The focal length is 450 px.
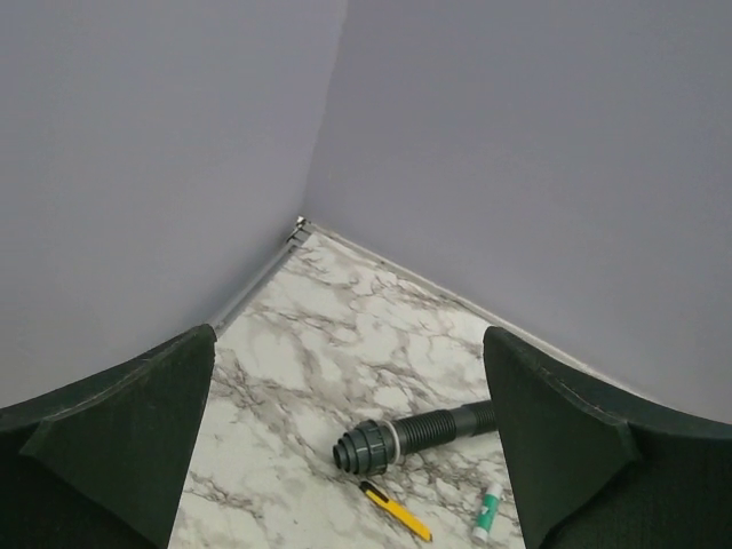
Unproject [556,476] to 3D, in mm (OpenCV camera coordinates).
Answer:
(39, 41, 93)

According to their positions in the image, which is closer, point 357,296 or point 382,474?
point 382,474

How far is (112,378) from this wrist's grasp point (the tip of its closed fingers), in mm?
72

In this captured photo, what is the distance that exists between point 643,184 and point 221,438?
26.36 inches

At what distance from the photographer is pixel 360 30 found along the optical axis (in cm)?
65.0

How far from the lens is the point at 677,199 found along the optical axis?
626 millimetres

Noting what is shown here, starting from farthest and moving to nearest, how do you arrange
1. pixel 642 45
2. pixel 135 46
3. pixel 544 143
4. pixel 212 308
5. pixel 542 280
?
pixel 542 280, pixel 212 308, pixel 544 143, pixel 642 45, pixel 135 46

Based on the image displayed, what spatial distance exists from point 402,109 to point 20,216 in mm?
537

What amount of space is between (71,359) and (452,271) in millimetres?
616

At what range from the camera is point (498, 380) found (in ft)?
0.44

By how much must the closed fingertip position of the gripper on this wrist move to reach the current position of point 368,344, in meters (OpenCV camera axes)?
(0.005, 0.086, 0.576)

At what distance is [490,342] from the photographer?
0.14 m

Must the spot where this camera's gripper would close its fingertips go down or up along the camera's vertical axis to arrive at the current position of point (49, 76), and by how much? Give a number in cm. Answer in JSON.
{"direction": "up", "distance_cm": 14.7}

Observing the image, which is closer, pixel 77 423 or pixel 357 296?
pixel 77 423

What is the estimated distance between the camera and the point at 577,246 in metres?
0.72

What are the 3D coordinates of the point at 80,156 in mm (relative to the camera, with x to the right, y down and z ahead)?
(-215, -92, 330)

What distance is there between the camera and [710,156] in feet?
1.91

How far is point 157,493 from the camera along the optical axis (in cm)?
10.7

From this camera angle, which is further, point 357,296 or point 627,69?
point 357,296

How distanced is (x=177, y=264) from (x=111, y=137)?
216 millimetres

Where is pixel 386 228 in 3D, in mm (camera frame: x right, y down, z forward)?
(30, -98, 846)

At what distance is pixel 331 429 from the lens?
610 mm

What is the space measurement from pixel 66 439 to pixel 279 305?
65.5 centimetres

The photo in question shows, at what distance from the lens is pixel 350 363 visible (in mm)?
691

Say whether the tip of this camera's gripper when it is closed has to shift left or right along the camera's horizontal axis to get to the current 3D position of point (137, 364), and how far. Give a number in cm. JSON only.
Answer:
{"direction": "left", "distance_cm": 4.9}

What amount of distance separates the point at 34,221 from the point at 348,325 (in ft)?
1.58

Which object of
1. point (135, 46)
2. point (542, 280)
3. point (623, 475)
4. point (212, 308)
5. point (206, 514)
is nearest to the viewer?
point (623, 475)
